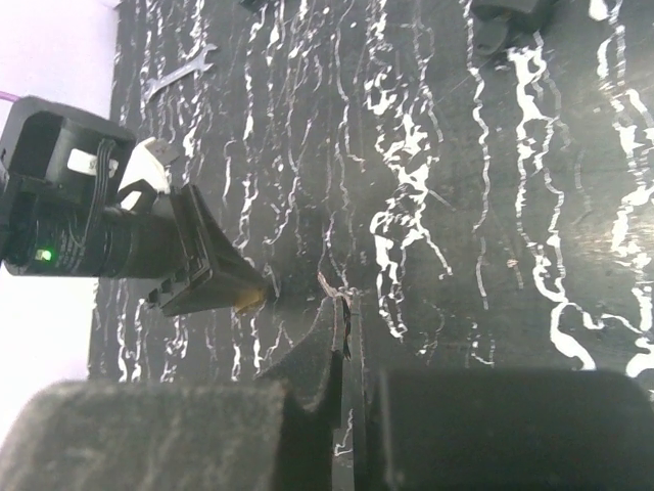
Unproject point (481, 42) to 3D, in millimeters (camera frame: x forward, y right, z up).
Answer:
(328, 117, 154)

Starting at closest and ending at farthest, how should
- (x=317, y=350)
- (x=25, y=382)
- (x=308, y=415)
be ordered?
(x=308, y=415) < (x=317, y=350) < (x=25, y=382)

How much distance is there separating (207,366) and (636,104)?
1.591 ft

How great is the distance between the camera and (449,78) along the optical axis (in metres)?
0.36

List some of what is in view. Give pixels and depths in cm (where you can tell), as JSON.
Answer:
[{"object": "padlock", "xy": [250, 299], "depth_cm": 46.2}, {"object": "key", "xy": [345, 313]}]

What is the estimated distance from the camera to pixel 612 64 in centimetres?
28.3

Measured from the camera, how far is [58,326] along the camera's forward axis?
2.532ft

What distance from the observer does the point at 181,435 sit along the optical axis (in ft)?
0.10

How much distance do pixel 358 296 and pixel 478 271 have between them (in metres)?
0.11

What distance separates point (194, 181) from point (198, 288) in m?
0.25

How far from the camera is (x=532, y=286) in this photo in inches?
11.78

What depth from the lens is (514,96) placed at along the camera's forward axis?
0.33m

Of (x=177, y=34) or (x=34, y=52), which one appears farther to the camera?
(x=34, y=52)

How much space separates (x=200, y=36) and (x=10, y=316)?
52.4 centimetres

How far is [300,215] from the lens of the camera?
0.46 meters

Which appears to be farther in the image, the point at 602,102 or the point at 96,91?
the point at 96,91

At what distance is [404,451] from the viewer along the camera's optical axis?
0.105 ft

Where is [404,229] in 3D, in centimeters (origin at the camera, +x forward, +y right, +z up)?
(37.4, 6.6, 1.3)
